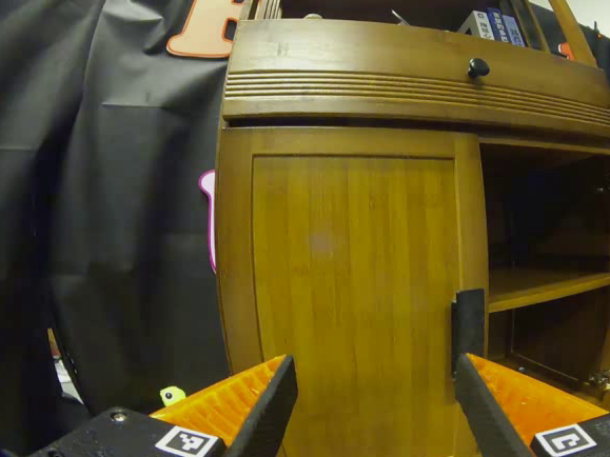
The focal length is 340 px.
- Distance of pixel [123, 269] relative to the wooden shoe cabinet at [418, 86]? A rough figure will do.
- About 0.61 meters.
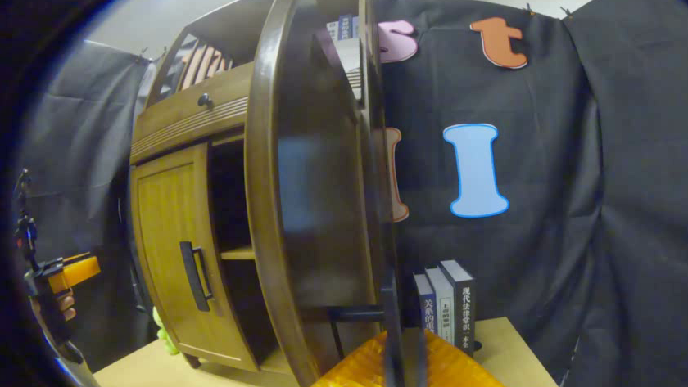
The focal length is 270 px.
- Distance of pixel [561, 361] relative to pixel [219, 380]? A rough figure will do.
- About 0.98 meters.
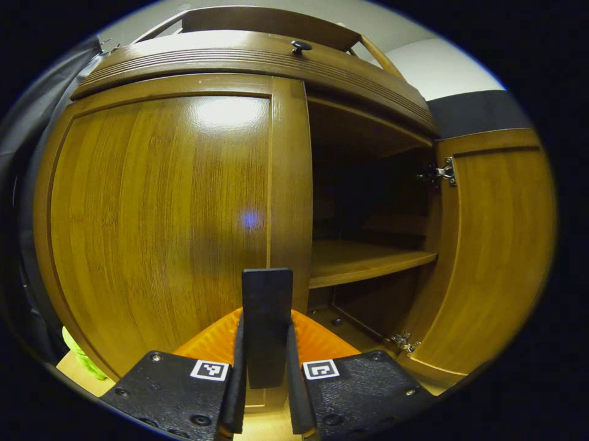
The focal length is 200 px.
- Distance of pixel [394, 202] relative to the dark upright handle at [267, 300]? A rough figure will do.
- About 0.36 meters.
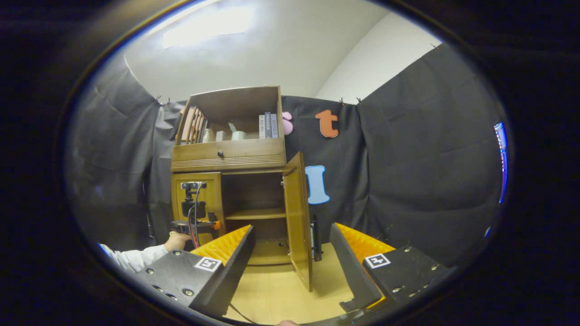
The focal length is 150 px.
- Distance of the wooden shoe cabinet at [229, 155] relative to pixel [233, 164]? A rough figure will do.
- About 0.05 meters.
